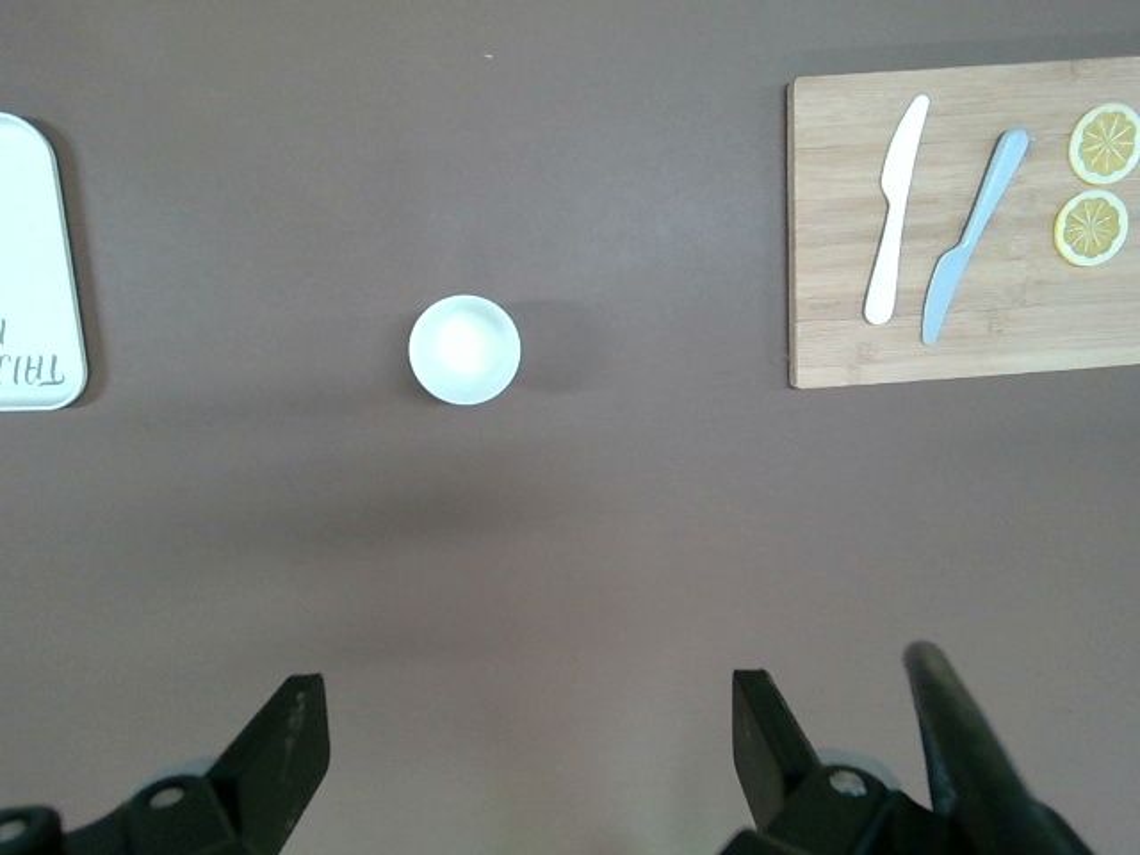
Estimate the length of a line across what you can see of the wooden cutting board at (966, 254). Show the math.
True span ≈ 23.9 cm
Edges: (956, 68), (974, 375)
Span in pixels = sqrt((974 - 956)^2 + (375 - 68)^2) = 308 px
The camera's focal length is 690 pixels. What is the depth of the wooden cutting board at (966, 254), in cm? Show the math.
Depth = focal length * true span / span in pixels = 690 * 23.9 / 308 = 53.5 cm
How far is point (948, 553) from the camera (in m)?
0.61
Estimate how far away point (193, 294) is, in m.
0.54
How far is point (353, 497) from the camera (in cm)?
57.7
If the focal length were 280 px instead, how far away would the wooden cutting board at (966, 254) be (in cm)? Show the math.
Depth = focal length * true span / span in pixels = 280 * 23.9 / 308 = 21.7 cm
